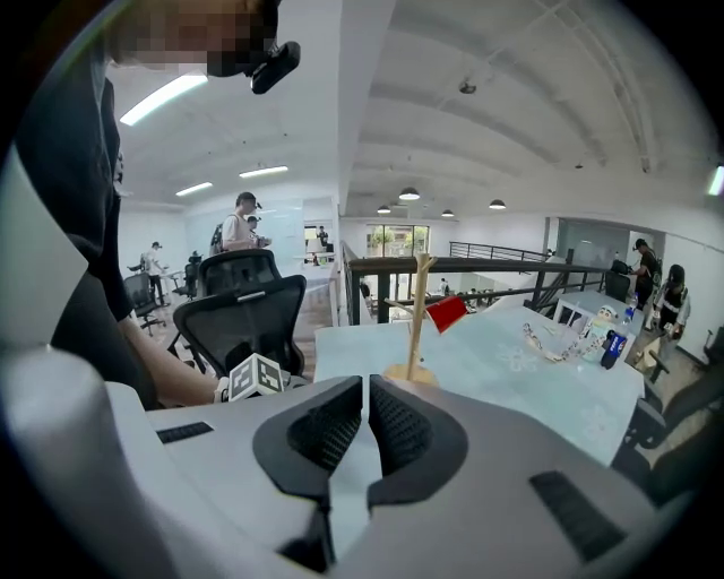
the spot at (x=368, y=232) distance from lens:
6.19 metres
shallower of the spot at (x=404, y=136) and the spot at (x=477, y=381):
the spot at (x=477, y=381)
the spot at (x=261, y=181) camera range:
3.80 metres
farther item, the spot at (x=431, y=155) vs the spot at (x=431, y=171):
the spot at (x=431, y=171)
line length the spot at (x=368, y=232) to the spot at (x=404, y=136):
3.55 metres
